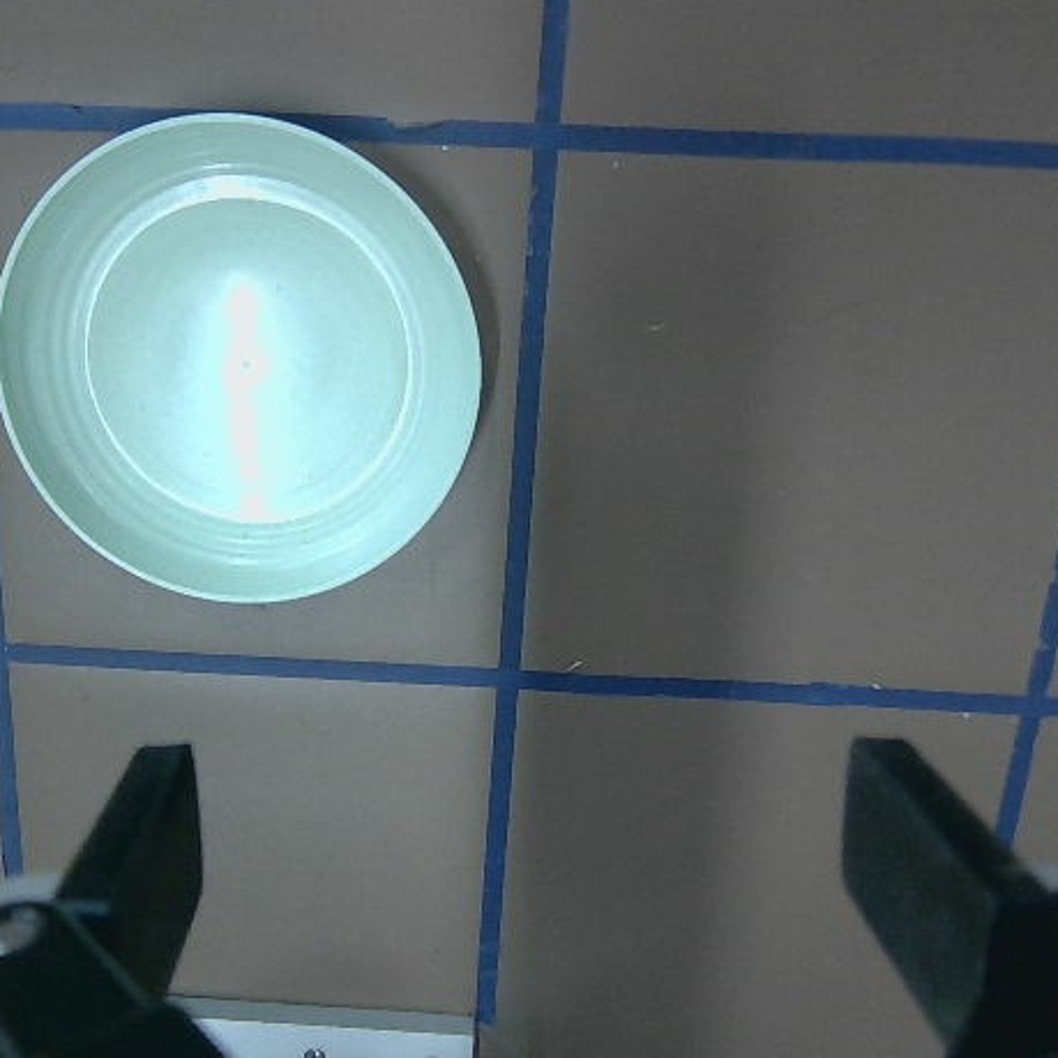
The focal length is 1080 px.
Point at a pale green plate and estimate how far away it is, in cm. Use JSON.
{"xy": [236, 344], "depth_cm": 44.8}
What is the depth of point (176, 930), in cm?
13.3
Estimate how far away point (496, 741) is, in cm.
50.5
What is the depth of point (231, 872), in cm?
53.1
